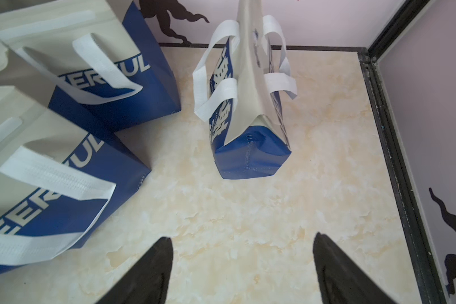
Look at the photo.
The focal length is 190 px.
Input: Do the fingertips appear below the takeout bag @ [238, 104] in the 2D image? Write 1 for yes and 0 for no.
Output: 1
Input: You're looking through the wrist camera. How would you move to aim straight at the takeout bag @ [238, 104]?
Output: 0.2 inches left, 0.9 inches up
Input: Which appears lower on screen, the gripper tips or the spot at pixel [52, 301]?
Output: the spot at pixel [52, 301]
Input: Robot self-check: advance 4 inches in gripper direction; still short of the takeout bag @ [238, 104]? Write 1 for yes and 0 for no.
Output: 1
